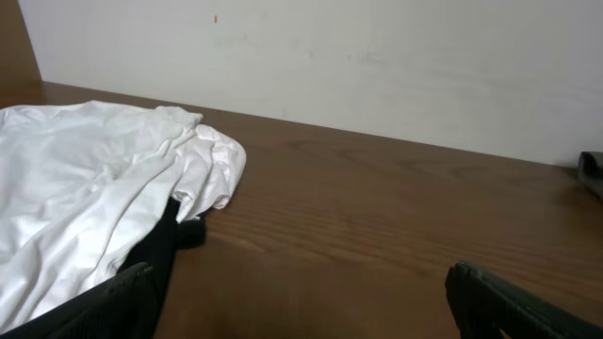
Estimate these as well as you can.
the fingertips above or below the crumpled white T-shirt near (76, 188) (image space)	below
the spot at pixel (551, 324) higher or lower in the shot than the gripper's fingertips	lower
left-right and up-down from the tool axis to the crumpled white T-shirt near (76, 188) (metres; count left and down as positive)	(0.23, 0.08)
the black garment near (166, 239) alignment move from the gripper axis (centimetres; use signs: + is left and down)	(13, 11)
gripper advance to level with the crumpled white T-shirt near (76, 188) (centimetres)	20
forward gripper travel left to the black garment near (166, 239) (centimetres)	16
